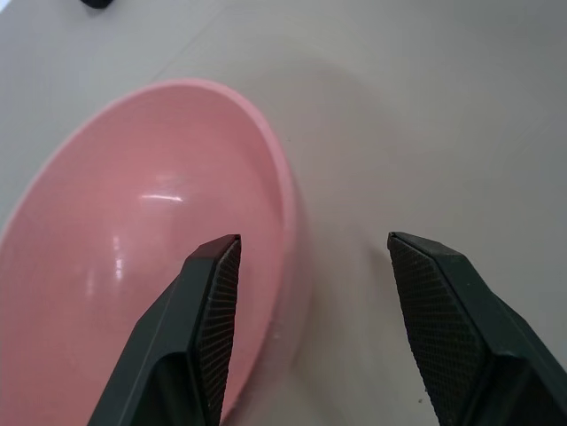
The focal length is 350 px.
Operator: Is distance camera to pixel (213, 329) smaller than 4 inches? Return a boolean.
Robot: true
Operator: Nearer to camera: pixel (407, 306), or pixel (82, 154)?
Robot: pixel (407, 306)
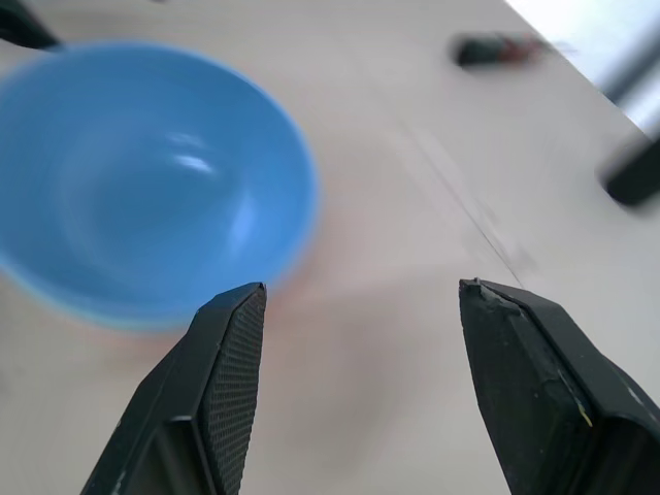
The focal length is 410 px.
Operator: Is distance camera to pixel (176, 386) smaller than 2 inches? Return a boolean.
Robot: false
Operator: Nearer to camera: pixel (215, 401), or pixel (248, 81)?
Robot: pixel (215, 401)
